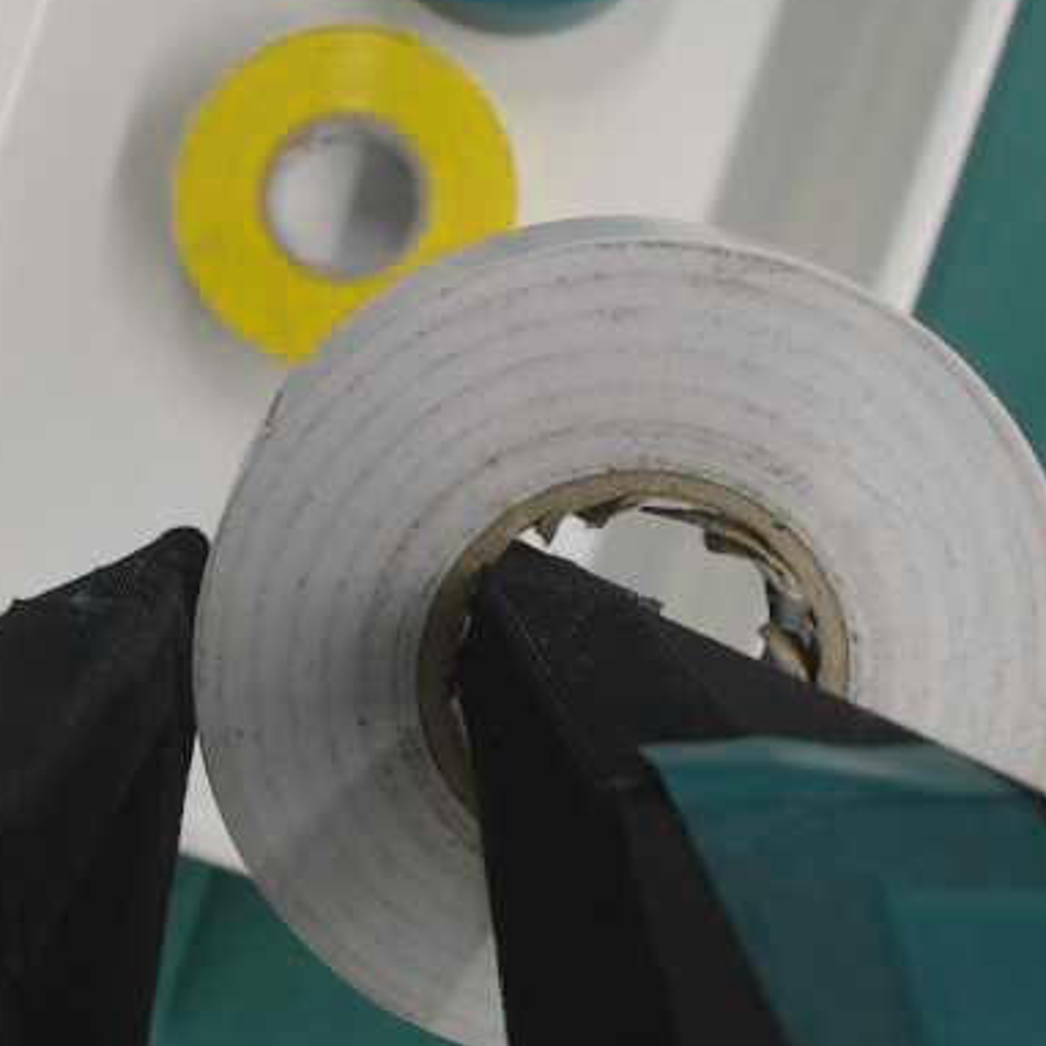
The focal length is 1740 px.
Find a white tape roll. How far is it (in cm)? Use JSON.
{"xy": [570, 351], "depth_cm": 14.0}
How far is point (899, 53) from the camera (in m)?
0.379
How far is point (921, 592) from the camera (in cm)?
14.2
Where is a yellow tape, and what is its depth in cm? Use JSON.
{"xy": [316, 75], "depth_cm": 38.1}
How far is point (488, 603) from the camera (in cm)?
13.7
